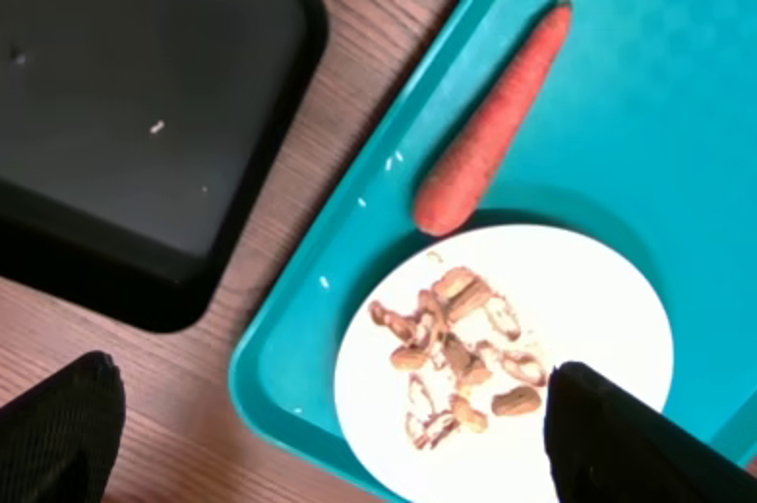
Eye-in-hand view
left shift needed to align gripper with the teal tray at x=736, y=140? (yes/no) no
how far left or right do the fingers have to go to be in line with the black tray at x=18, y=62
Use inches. left by 6.2 inches
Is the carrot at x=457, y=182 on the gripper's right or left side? right
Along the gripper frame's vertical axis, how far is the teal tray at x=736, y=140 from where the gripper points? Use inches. down by 2.5 inches
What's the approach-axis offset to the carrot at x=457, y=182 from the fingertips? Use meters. 0.203 meters
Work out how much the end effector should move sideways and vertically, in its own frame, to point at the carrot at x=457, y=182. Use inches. right by 2.3 inches, then down by 2.8 inches
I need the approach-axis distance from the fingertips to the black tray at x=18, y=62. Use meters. 0.228 meters
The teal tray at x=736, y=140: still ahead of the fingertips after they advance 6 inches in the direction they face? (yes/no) yes
